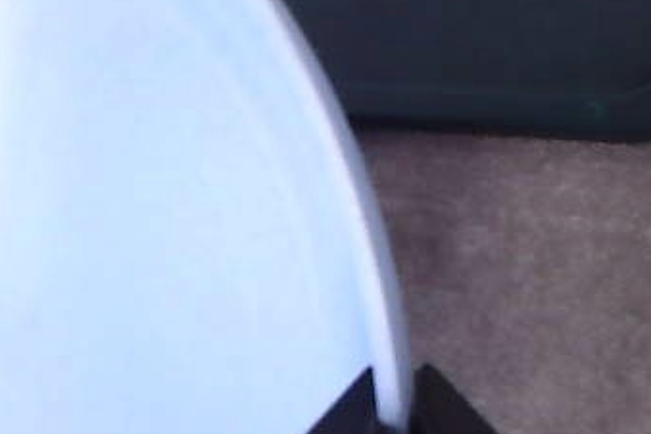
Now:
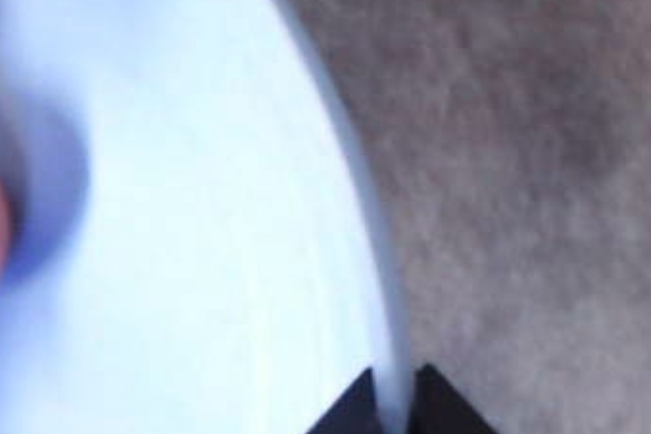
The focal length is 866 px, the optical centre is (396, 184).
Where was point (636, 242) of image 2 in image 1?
out of view
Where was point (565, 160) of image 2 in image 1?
hidden
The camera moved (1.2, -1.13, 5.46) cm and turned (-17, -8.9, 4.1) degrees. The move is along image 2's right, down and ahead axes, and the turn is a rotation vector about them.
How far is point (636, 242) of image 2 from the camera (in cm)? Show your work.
Same point in image 1: out of view, so can't triangulate
Depth by eye ≈ 17.9 cm
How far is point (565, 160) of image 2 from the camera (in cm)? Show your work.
Same point in image 1: hidden, so can't triangulate
Depth by eye ≈ 18.7 cm
